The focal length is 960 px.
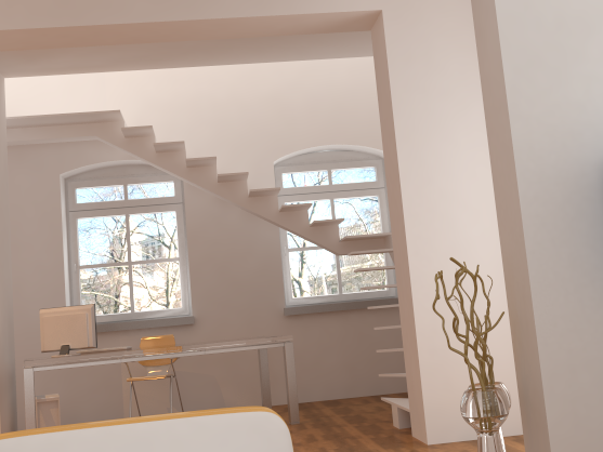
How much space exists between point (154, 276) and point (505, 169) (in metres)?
8.60

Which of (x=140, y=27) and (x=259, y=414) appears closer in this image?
(x=259, y=414)

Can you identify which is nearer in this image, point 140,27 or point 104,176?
point 140,27

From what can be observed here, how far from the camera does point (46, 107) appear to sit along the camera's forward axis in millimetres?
10351

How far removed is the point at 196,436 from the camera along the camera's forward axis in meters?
2.81

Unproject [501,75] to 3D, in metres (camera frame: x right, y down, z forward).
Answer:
(0.89, -0.67, 4.20)

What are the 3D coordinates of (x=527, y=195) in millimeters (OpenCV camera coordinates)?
(975, -133, 4122)

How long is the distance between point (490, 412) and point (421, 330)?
2517mm

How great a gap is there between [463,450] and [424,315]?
0.93 m

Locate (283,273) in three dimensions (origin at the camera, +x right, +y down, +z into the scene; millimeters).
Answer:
(-203, 519, 10752)

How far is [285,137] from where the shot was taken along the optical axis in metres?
10.6

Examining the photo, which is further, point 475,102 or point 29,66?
point 29,66

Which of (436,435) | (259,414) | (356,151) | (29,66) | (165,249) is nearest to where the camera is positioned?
(259,414)

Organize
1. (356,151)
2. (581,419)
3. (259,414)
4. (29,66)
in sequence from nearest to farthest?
(259,414), (581,419), (29,66), (356,151)

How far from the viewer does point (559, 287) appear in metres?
4.09

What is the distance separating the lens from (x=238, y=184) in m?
9.78

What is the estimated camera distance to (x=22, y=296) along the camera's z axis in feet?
33.3

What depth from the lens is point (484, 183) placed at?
664 centimetres

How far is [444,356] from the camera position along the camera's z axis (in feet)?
21.3

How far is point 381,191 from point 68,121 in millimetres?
3578

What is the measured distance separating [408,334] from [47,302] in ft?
15.8

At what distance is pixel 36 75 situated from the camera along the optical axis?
9116 millimetres

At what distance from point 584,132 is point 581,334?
2.87 feet
